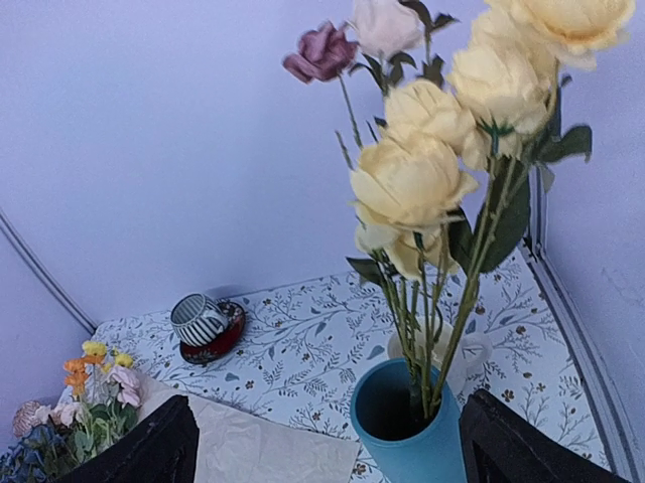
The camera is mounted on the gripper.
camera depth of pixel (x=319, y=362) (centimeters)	52.3
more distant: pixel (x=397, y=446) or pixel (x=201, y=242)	pixel (x=201, y=242)
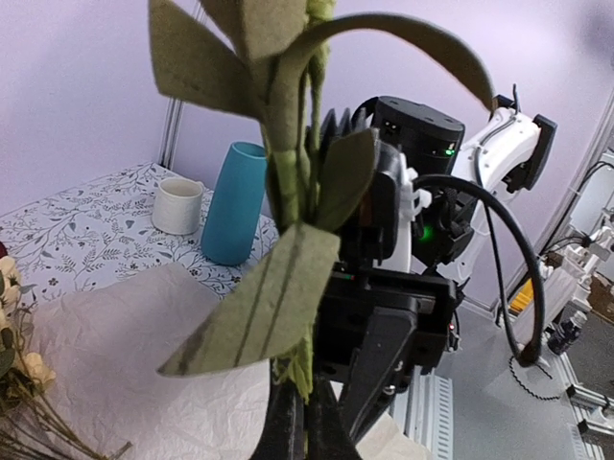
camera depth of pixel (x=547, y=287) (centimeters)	62.2
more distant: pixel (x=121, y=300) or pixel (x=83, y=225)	pixel (x=83, y=225)
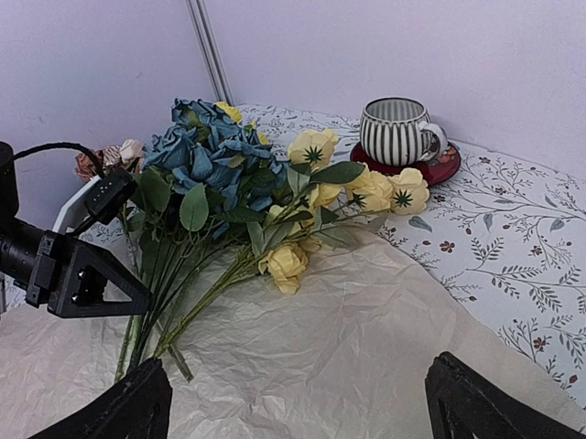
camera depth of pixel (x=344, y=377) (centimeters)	22.5
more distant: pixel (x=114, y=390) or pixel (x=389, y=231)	pixel (x=389, y=231)
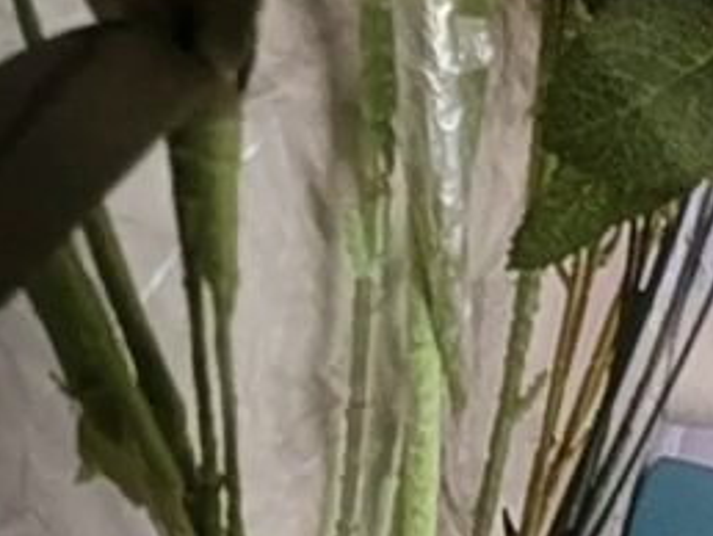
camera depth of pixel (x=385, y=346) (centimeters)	17.0
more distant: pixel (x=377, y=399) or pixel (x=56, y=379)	pixel (x=377, y=399)
